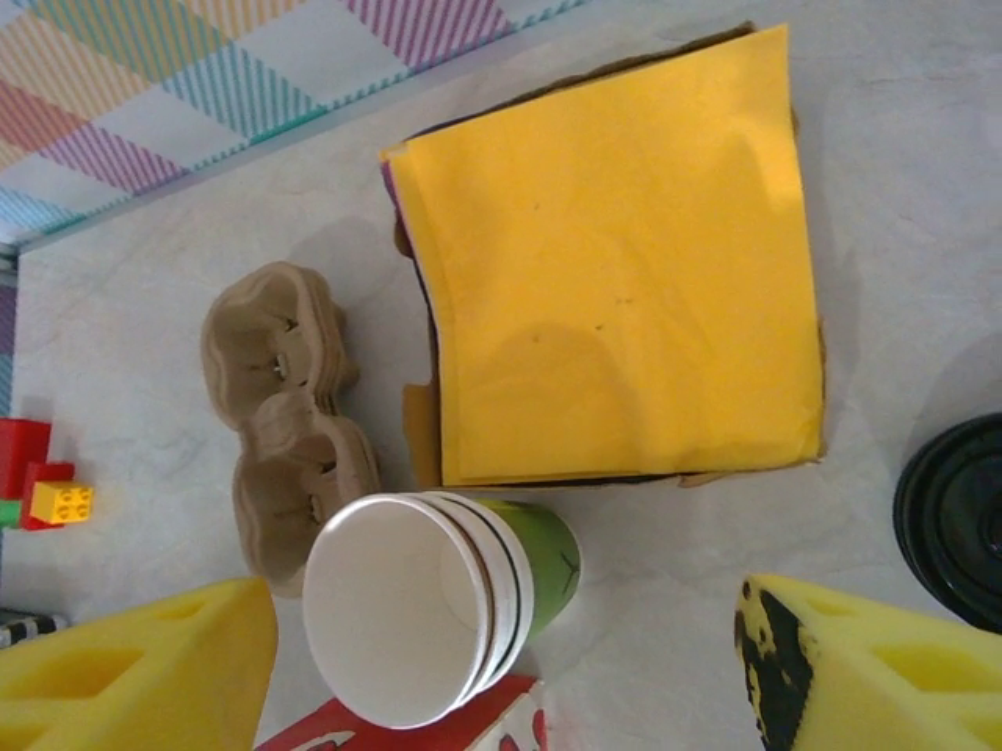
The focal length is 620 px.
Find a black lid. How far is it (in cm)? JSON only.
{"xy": [947, 499], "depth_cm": 24.6}
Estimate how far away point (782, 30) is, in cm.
26.6
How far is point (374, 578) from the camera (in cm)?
24.7
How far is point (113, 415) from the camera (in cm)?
57.9
